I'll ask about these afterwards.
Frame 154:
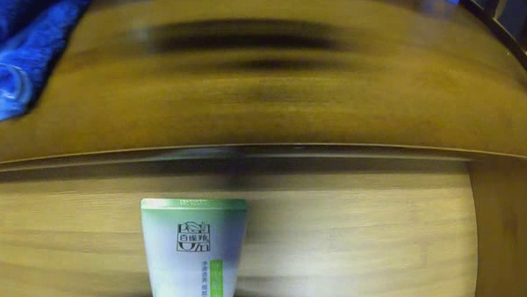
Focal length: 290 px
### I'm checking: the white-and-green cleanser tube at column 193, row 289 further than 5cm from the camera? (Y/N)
Y.

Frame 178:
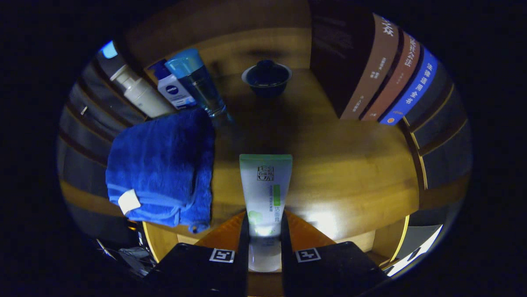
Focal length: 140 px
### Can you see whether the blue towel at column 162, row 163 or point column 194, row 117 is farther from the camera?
Point column 194, row 117.

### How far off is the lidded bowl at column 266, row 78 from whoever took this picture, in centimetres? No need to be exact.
20cm.

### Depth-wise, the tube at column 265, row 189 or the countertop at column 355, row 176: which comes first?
The tube.

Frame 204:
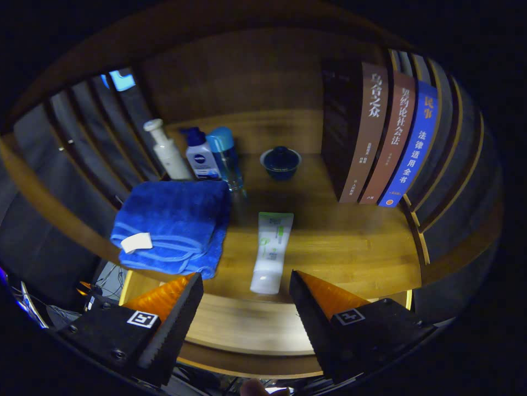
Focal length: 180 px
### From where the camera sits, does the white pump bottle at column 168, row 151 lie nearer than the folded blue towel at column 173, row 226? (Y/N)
N.

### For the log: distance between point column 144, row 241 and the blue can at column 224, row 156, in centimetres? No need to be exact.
21cm.

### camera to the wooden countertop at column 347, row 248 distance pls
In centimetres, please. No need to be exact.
26cm.

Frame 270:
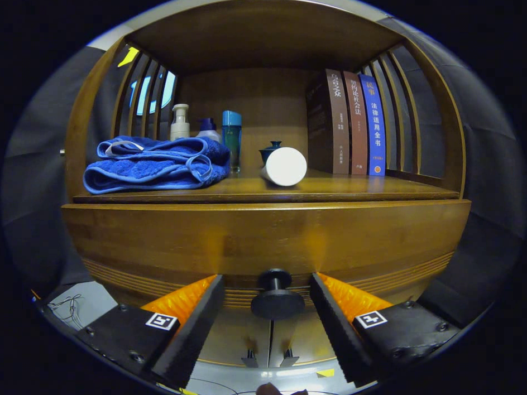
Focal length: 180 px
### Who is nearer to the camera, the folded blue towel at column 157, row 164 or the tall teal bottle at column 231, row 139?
The folded blue towel.

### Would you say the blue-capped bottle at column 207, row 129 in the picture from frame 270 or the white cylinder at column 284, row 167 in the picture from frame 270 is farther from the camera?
The blue-capped bottle.

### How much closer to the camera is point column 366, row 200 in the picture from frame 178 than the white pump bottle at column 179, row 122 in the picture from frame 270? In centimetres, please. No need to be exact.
21cm.

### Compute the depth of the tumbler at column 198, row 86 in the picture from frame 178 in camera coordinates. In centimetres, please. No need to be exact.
17cm.

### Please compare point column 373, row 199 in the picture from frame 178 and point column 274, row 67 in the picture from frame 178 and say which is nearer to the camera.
Point column 373, row 199 in the picture from frame 178.

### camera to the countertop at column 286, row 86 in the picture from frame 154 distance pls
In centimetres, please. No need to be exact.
13cm.

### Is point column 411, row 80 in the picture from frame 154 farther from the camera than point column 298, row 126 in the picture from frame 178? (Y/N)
N.

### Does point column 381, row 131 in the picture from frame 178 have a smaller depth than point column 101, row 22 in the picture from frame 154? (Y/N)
N.

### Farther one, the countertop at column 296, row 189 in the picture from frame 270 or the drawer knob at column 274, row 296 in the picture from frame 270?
The countertop.

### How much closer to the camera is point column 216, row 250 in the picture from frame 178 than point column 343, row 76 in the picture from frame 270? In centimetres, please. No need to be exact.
23cm.

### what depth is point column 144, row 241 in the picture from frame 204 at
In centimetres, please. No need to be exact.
22cm.

